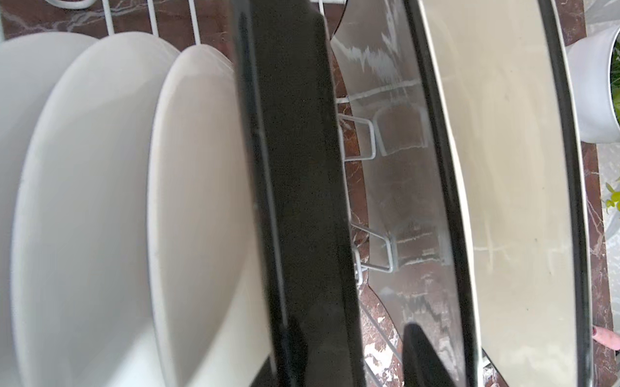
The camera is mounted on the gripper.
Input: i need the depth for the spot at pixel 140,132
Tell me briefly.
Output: Estimated at 4.3 inches.
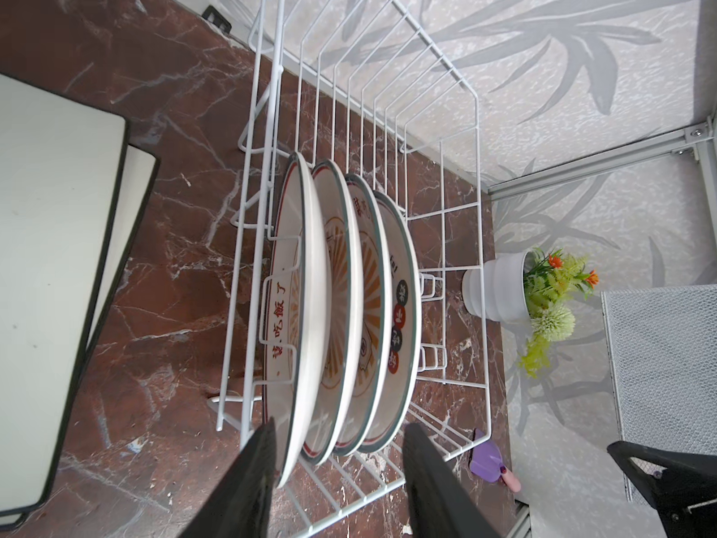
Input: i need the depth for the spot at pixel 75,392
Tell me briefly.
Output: Estimated at 6.4 inches.
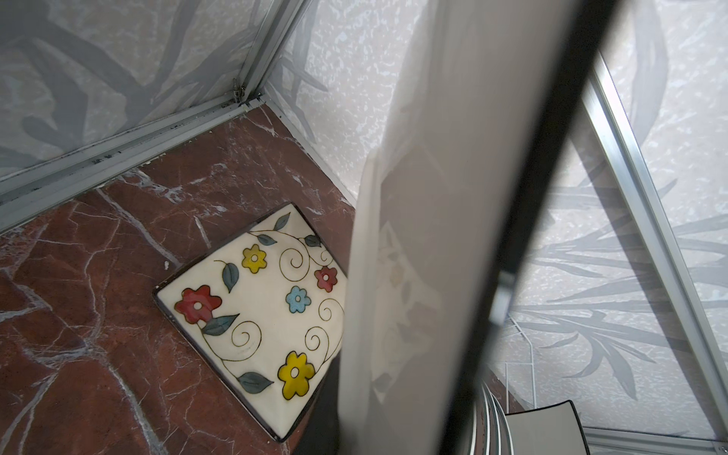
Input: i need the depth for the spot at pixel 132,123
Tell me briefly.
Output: Estimated at 13.4 inches.
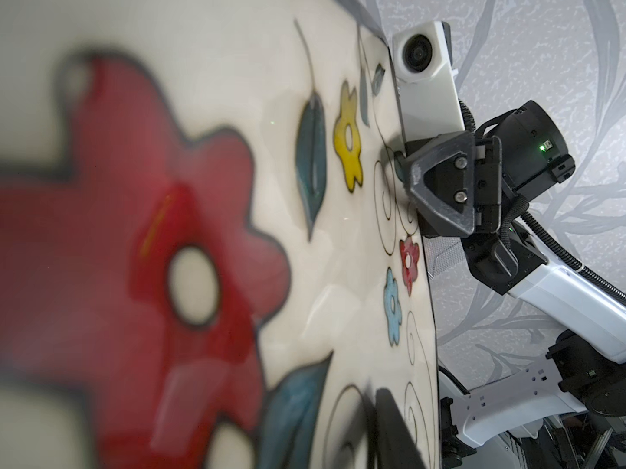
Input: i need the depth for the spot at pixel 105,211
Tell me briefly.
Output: Estimated at 1.7 inches.
